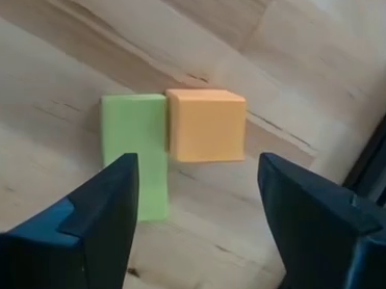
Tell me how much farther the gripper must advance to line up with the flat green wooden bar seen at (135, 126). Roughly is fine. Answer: Approx. 0.05 metres.
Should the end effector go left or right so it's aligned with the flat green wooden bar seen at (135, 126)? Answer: My answer: left.
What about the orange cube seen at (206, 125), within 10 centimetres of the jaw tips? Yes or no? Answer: Yes.
